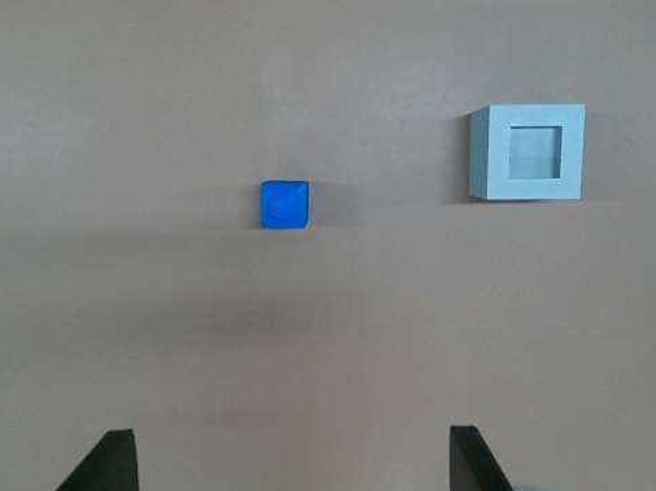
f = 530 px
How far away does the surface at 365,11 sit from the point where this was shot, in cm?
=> 56.2
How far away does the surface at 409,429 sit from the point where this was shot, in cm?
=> 63.4
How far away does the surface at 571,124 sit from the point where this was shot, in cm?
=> 50.3
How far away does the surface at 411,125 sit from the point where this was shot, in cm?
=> 58.0
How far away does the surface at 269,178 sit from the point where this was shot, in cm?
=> 59.4
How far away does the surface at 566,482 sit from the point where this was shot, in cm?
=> 63.9
